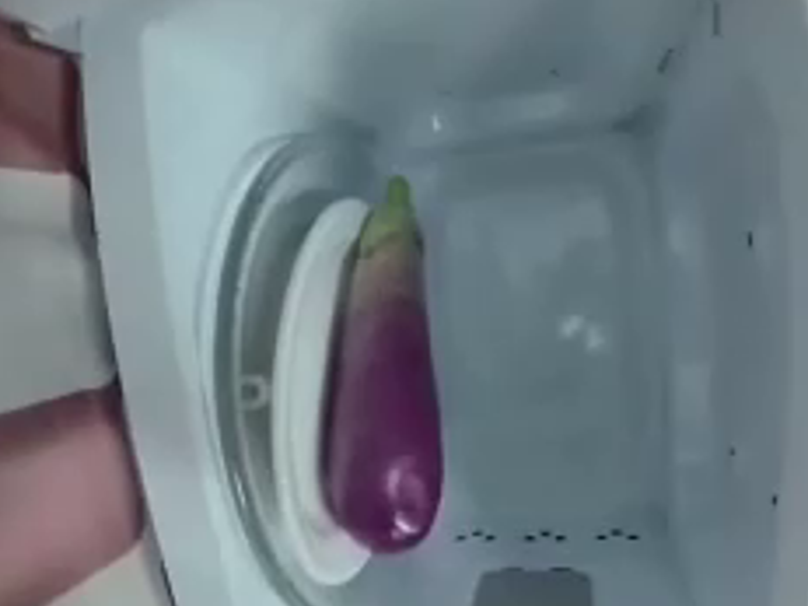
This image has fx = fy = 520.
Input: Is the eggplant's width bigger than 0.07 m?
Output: no
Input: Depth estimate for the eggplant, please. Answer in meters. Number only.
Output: 0.203
